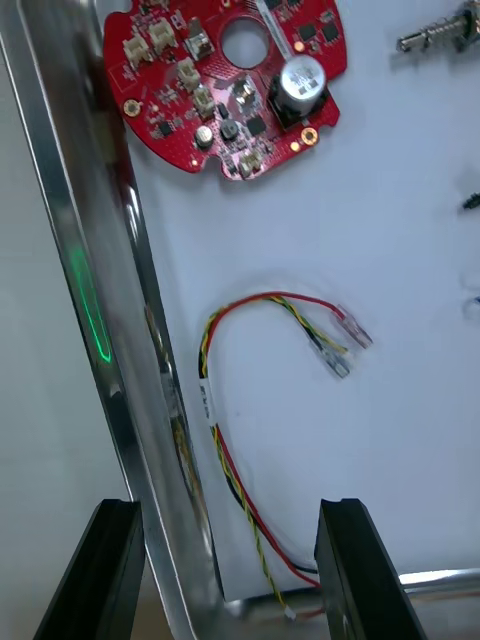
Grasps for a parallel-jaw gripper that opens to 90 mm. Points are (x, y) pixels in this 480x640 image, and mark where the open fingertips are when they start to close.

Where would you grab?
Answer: [[247, 66], [343, 115]]

